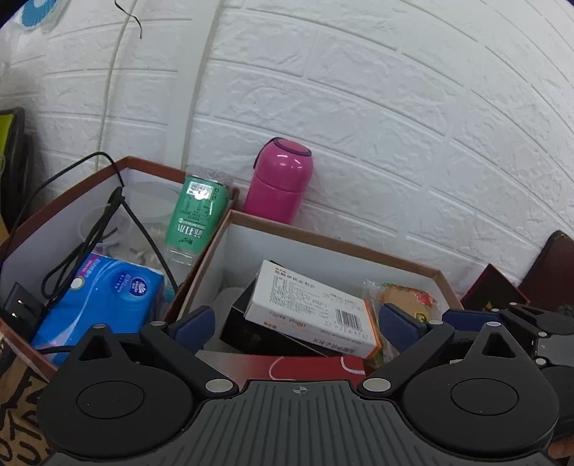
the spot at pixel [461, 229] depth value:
14.3 inches
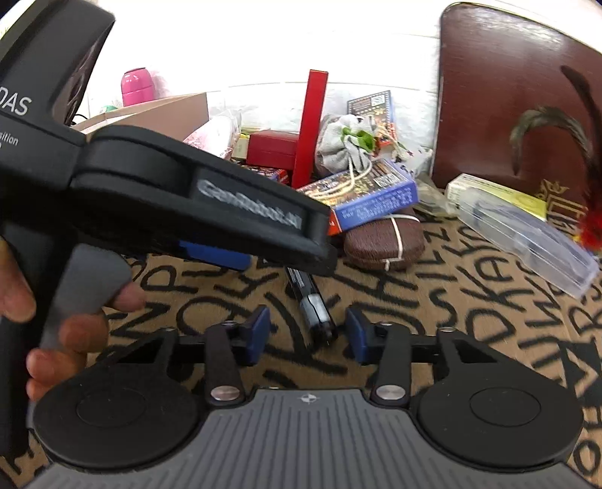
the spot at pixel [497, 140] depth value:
10.9 inches
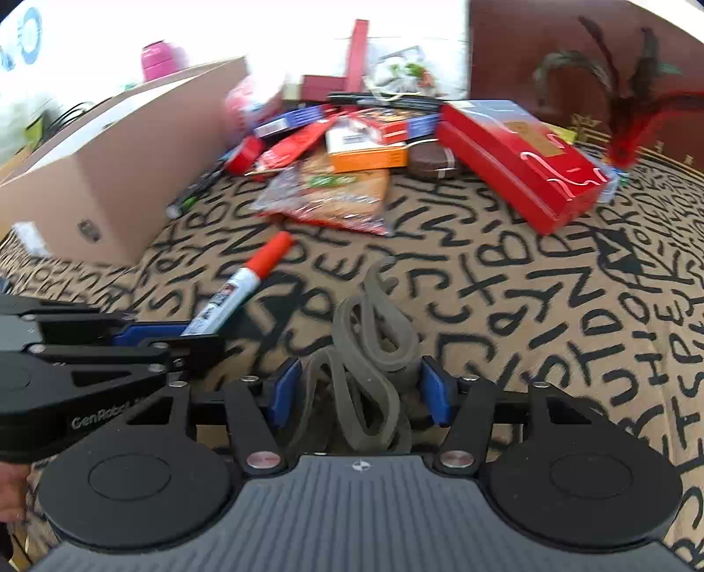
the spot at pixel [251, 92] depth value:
11.5 inches
